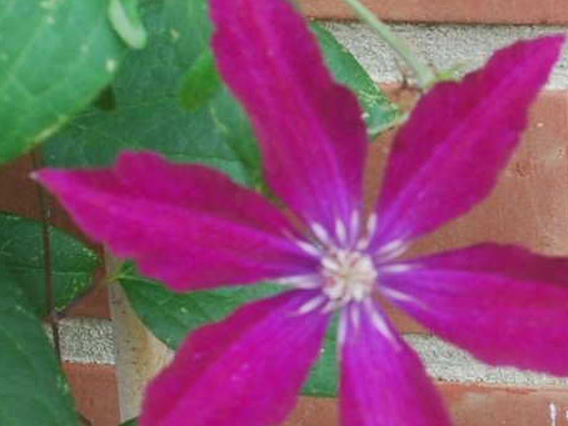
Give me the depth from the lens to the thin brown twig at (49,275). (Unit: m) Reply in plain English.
The photo places the thin brown twig at (49,275) at a depth of 0.405 metres.
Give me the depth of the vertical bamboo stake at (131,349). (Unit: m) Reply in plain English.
The photo places the vertical bamboo stake at (131,349) at a depth of 0.434 metres.
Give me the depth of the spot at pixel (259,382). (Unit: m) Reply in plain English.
The photo places the spot at pixel (259,382) at a depth of 0.304 metres.
